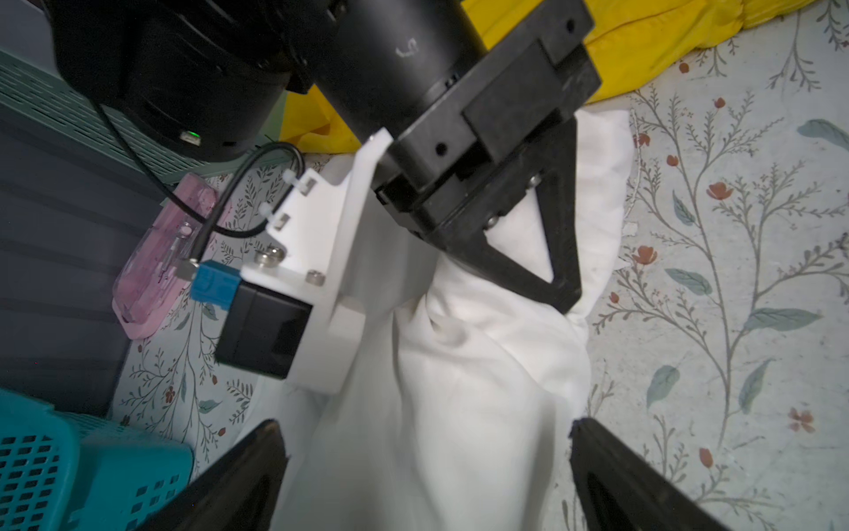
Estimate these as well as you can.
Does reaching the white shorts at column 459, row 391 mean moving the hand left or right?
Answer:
right
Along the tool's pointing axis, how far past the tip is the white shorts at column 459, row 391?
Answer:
16 mm
